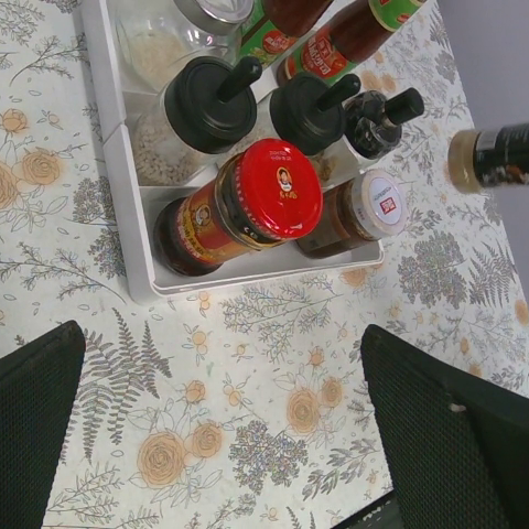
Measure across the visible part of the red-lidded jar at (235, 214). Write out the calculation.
Actual size ≈ 5.5 cm
Edges: (219, 172), (250, 251)
Apparent size = √((250 − 219)² + (251 − 172)²) = 85 px
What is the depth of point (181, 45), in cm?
36.0
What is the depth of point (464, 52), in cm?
82.5
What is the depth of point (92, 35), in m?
0.39
